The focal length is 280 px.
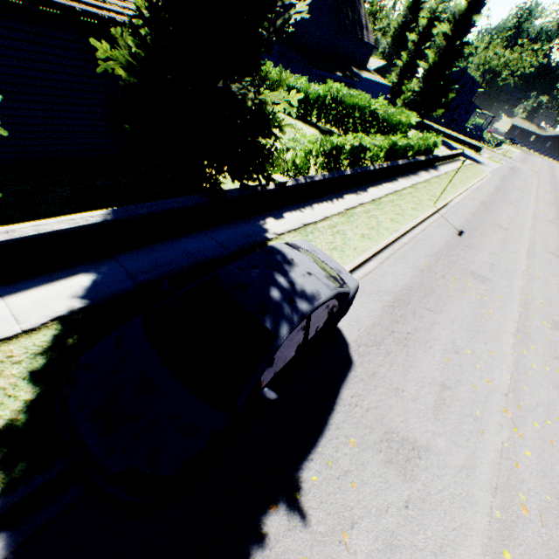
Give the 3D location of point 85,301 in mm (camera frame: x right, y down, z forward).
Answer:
(-3295, 378, 4738)

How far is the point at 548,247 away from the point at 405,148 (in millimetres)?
10006

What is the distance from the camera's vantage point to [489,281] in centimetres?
994

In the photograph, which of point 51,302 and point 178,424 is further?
point 51,302

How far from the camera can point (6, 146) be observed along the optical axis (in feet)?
22.2

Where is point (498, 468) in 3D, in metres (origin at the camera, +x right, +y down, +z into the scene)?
(3.68, 3.18, 4.71)

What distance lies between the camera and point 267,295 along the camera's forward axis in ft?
12.6

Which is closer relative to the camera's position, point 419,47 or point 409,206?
point 409,206

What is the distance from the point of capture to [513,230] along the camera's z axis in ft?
51.4

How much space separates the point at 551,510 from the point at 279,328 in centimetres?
534

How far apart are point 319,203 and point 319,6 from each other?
32.5 m

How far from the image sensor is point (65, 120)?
23.9ft

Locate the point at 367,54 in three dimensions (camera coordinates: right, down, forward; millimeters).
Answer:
(12700, -32540, 40438)

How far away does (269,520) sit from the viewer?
11.1 feet

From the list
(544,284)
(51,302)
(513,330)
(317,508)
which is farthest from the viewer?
(544,284)

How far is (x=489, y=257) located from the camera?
1166 centimetres

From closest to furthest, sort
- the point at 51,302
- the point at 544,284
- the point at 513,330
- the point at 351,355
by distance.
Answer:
the point at 51,302
the point at 351,355
the point at 513,330
the point at 544,284

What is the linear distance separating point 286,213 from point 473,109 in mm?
67234

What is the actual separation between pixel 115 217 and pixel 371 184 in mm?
12267

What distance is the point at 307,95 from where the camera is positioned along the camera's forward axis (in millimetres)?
20969

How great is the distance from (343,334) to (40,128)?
29.4ft

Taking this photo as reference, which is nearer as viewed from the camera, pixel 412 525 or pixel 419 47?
pixel 412 525

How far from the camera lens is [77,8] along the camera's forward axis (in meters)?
6.10
